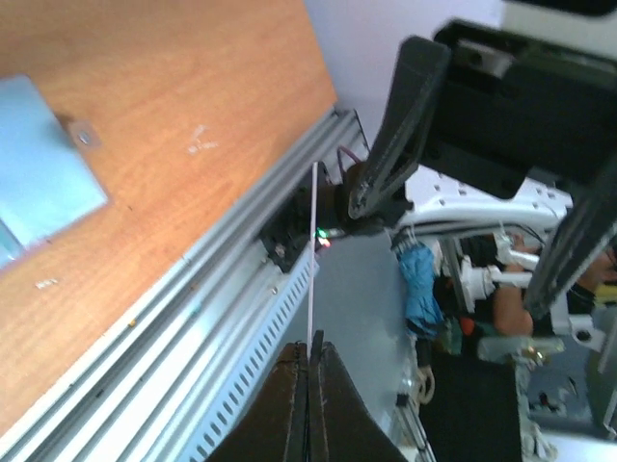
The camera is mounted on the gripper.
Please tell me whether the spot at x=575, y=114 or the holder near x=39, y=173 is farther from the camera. The holder near x=39, y=173.
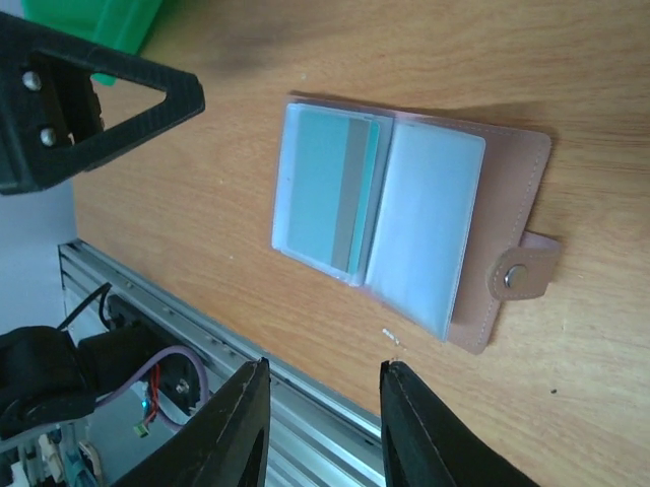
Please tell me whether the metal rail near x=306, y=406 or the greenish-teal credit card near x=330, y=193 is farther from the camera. The metal rail.
